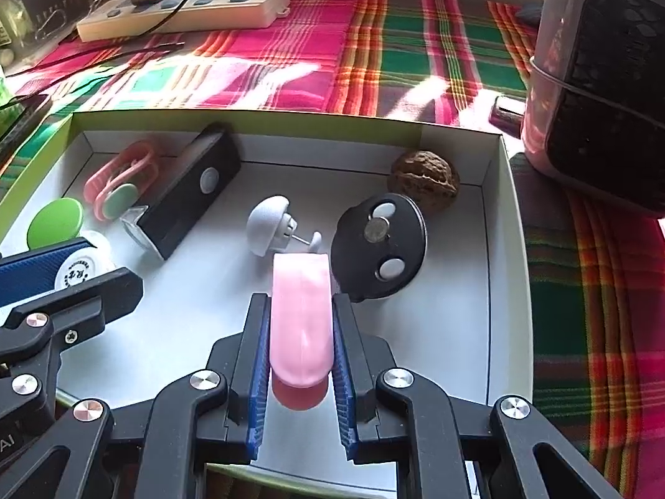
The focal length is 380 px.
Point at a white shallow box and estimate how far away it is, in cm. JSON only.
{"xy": [504, 227], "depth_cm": 13.9}
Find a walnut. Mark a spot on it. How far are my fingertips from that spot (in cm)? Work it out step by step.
Where the fingertips would meet: pixel (298, 315), depth ≈ 12.9 cm
Walnut: pixel (425, 174), depth ≈ 15.4 cm
Ahead = object depth − fingertip depth = 15.4 − 12.9 = 2.5 cm
Right of the fingertips ≈ 5.3 cm
Down from the fingertips ≈ -5.1 cm
Distance = √(ahead² + right² + down²) = √(2.5² + 5.3² + (-5.1)²) = 7.8 cm
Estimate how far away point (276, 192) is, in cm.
19.0
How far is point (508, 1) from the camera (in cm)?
36.1
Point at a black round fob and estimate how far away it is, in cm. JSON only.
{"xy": [382, 246], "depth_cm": 14.4}
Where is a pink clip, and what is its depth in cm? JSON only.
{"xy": [301, 321], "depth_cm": 10.4}
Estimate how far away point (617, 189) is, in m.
0.144
